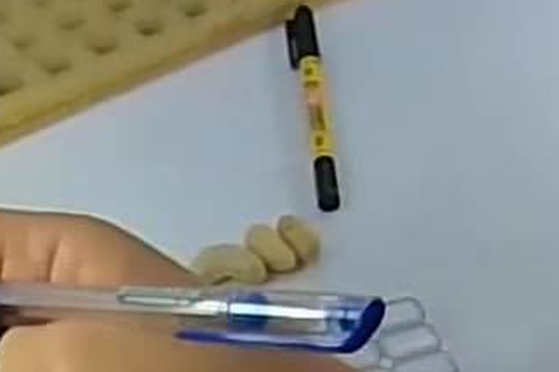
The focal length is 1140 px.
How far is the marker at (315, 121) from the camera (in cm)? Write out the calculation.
Edge pixels: (296, 8), (332, 212)
Physical span parallel to the image plane ≈ 9.5 cm
Span in the image = sqrt((332 - 296)^2 + (212 - 8)^2) = 207 px
Depth = focal length * physical span / span in the image = 1140 * 9.5 / 207 = 52.3 cm
